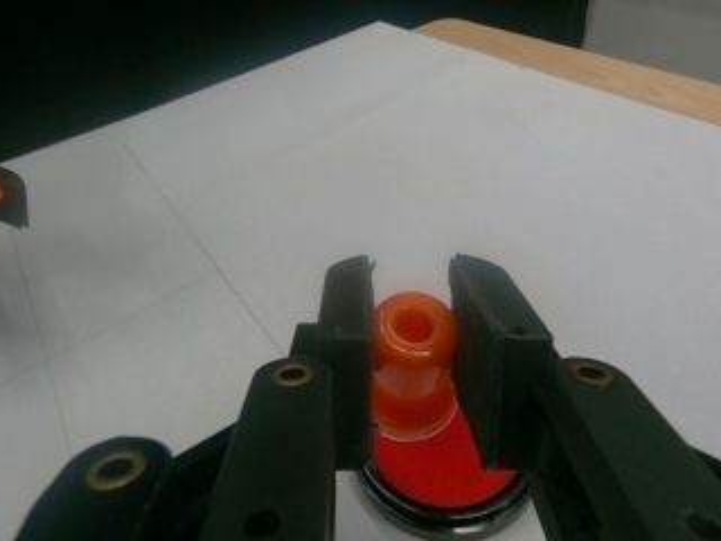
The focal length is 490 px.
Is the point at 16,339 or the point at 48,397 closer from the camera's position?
the point at 48,397

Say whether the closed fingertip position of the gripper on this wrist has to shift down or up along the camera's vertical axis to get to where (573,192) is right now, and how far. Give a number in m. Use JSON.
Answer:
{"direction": "up", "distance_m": 0.050}

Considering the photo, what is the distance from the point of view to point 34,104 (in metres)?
0.430

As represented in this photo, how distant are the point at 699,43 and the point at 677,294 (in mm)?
1424

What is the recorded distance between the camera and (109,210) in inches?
12.83

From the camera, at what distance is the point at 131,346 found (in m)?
0.237

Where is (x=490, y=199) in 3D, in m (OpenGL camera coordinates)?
(0.074, 0.041, -0.279)

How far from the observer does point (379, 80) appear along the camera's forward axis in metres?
0.413

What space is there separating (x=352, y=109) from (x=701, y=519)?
371mm

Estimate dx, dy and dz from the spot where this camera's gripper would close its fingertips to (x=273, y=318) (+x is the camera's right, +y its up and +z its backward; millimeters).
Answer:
(-52, -17, -125)

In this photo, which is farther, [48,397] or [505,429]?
[48,397]

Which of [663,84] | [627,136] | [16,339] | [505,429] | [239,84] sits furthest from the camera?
[239,84]

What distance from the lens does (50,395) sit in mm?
223

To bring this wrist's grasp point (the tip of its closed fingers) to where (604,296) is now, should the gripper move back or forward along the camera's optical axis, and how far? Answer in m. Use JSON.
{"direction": "forward", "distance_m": 0.106}

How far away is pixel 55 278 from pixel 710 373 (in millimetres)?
326

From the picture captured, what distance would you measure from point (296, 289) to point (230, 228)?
0.072 meters

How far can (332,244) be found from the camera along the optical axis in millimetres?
270

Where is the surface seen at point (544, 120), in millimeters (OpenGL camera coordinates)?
(126, 103, -334)

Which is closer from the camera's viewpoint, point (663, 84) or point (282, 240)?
point (282, 240)

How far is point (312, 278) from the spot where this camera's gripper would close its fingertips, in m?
0.146

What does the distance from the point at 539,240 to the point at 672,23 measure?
1.426m

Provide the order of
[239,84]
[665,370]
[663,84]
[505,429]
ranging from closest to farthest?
[505,429] < [665,370] < [663,84] < [239,84]

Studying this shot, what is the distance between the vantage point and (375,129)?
0.355m

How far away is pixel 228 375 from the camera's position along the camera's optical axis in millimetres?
217

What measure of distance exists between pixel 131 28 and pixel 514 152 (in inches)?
14.87

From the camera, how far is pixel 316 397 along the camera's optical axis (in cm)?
6.5

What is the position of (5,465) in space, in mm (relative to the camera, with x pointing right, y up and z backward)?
(-144, -79, -199)
